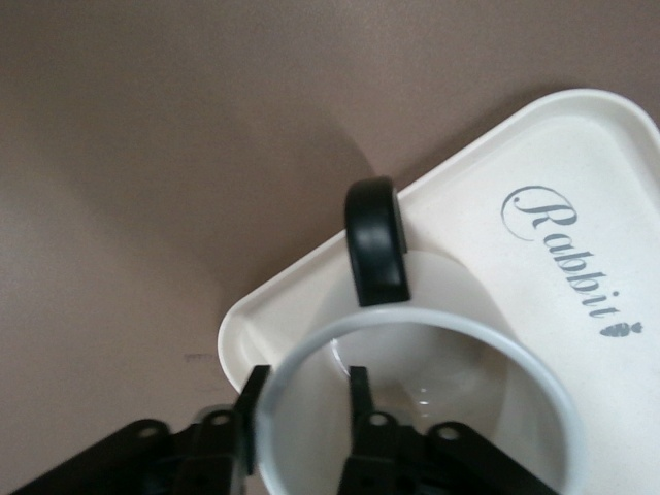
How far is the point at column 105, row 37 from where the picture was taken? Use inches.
7.5 inches, roughly.
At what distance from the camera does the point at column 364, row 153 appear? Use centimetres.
It's 18.4 centimetres away.
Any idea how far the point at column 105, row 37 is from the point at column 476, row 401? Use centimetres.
I'd say 24.6 centimetres.
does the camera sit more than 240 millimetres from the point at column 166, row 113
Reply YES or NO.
NO
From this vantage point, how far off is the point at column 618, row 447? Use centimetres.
Estimated at 19.7 centimetres.
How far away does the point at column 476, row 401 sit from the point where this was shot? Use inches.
Around 7.3 inches.
